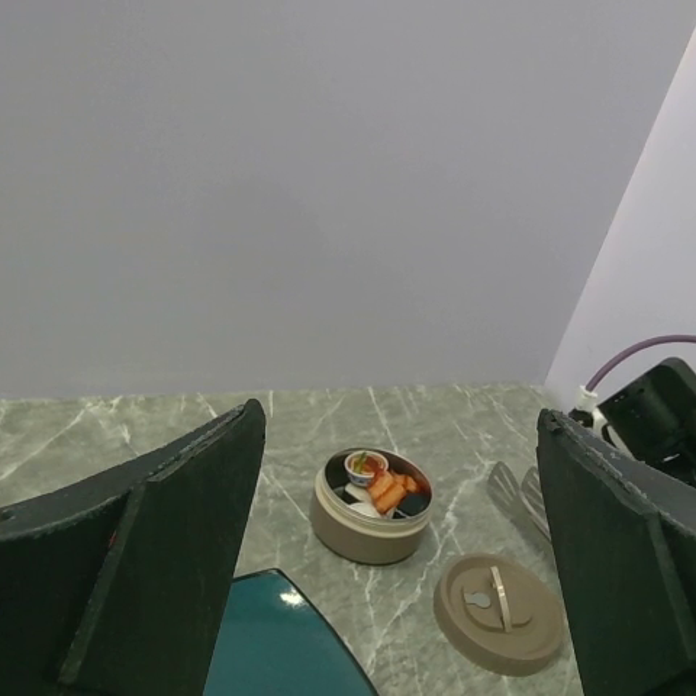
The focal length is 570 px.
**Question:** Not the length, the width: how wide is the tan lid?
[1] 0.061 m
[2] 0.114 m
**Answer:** [2]

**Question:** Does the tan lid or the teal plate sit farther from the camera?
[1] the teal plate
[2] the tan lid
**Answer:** [2]

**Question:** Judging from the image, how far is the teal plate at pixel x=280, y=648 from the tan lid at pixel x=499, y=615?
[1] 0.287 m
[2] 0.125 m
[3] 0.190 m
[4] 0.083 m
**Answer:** [3]

